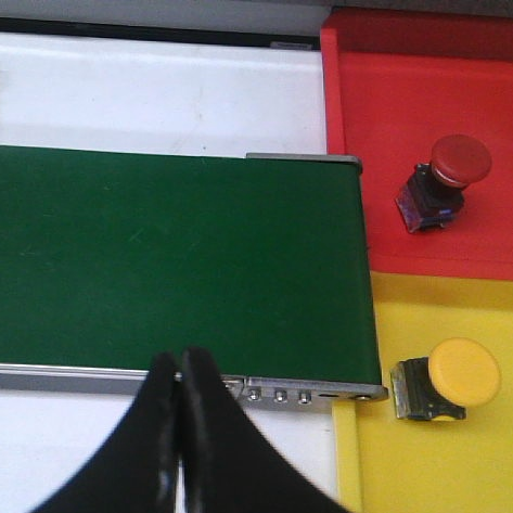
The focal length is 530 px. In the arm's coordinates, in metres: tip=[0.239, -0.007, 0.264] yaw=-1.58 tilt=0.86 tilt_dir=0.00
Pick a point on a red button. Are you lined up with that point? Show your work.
Red button: at (460, 159)
Going straight down, the gripper lands at: (197, 492)
Error right in the picture ≈ 0.179 m
Error up in the picture ≈ 0.191 m
Picture right, in the arm's axes = (cos(yaw), sin(yaw)) = (cos(-1.58), sin(-1.58)) = (-0.009, -1.000)
Picture up, in the arm's axes = (-sin(yaw), cos(yaw)) = (1.000, -0.009)
Move = error right * picture right + error up * picture up = 0.179 * (-0.009, -1.000) + 0.191 * (1.000, -0.009) = (0.189, -0.181) m
Target = tip + move = (0.239, -0.007) + (0.189, -0.181) = (0.428, -0.188) m
Length of the move = sqrt(0.189^2 + (-0.181)^2) = 0.262 m
Lined up (within 0.02 m)? 0.262 >= 0.02, so no
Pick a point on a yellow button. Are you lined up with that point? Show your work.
Yellow button: at (465, 371)
Going straight down, the gripper lands at: (197, 492)
Error right in the picture ≈ 0.149 m
Error up in the picture ≈ 0.052 m
Picture right, in the arm's axes = (cos(yaw), sin(yaw)) = (cos(-1.58), sin(-1.58)) = (-0.009, -1.000)
Picture up, in the arm's axes = (-sin(yaw), cos(yaw)) = (1.000, -0.009)
Move = error right * picture right + error up * picture up = 0.149 * (-0.009, -1.000) + 0.052 * (1.000, -0.009) = (0.051, -0.149) m
Target = tip + move = (0.239, -0.007) + (0.051, -0.149) = (0.290, -0.156) m
Length of the move = sqrt(0.051^2 + (-0.149)^2) = 0.157 m
Lined up (within 0.02 m)? 0.157 >= 0.02, so no
